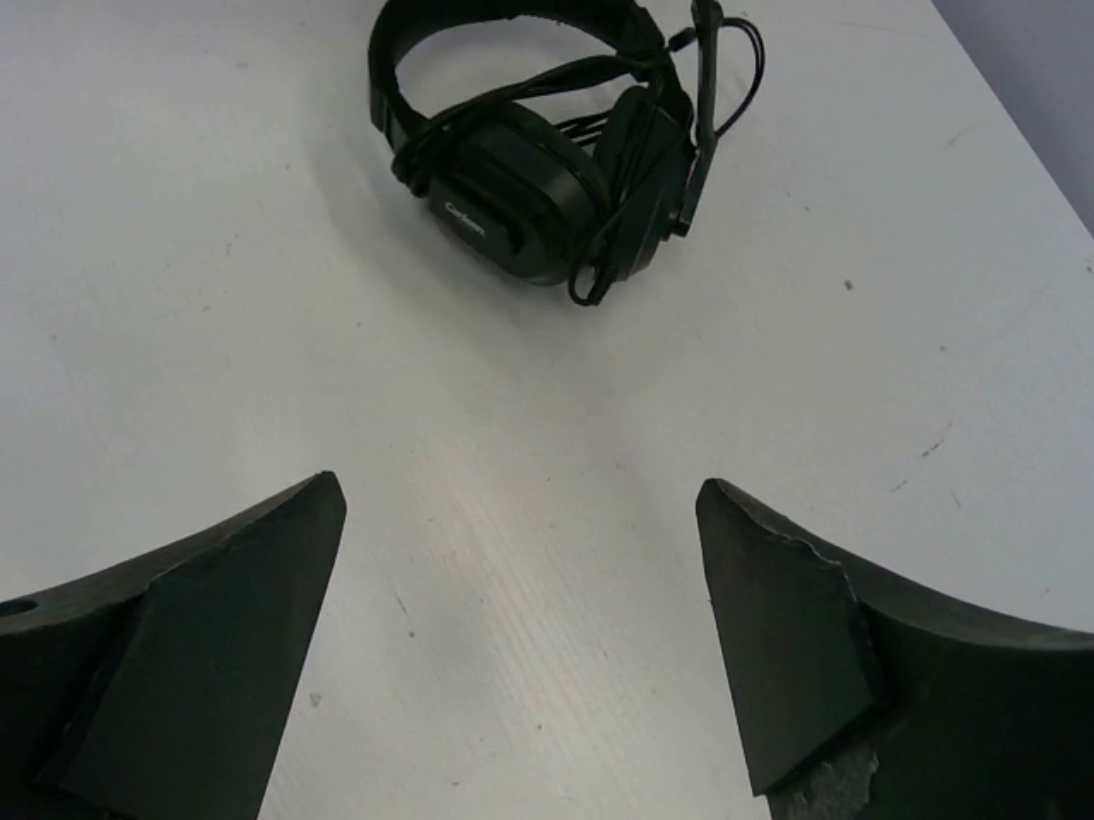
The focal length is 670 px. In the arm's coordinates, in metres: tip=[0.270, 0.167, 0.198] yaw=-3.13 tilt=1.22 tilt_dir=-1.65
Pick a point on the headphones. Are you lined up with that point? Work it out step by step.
Headphones: at (583, 195)
Spot straight below the gripper: (440, 572)
Offset right in the picture ≈ 0.041 m
Offset up in the picture ≈ 0.146 m
Picture right, in the arm's axes = (cos(yaw), sin(yaw)) = (cos(-3.13), sin(-3.13)) = (-1.000, -0.012)
Picture up, in the arm's axes = (-sin(yaw), cos(yaw)) = (0.012, -1.000)
Move = offset right × picture right + offset up × picture up = 0.041 × (-1.000, -0.012) + 0.146 × (0.012, -1.000) = (-0.039, -0.146) m
New position = tip + move = (0.270, 0.167) + (-0.039, -0.146) = (0.231, 0.021) m
Distance to move = √((-0.039)² + (-0.146)²) = 0.151 m
Lined up (within 0.02 m)? 0.151 ≥ 0.02, so no
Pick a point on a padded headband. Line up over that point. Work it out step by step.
Padded headband: at (621, 26)
Spot straight below the gripper: (440, 572)
Offset right in the picture ≈ 0.073 m
Offset up in the picture ≈ 0.285 m
Picture right, in the arm's axes = (cos(yaw), sin(yaw)) = (cos(-3.13), sin(-3.13)) = (-1.000, -0.012)
Picture up, in the arm's axes = (-sin(yaw), cos(yaw)) = (0.012, -1.000)
Move = offset right × picture right + offset up × picture up = 0.073 × (-1.000, -0.012) + 0.285 × (0.012, -1.000) = (-0.070, -0.286) m
New position = tip + move = (0.270, 0.167) + (-0.070, -0.286) = (0.200, -0.119) m
Distance to move = √((-0.070)² + (-0.286)²) = 0.294 m
Lined up before the move (within 0.02 m)? 0.294 ≥ 0.02, so no
